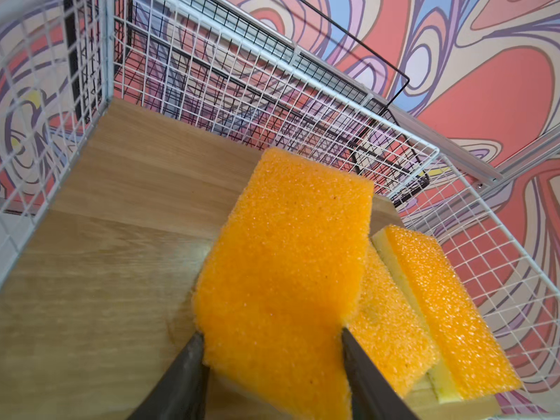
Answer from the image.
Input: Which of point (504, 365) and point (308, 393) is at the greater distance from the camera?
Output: point (504, 365)
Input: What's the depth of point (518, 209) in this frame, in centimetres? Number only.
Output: 55.1
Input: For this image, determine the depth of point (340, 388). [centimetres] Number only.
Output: 7.8
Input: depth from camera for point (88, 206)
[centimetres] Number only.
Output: 11.1
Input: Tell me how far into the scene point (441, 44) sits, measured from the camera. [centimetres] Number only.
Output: 37.3
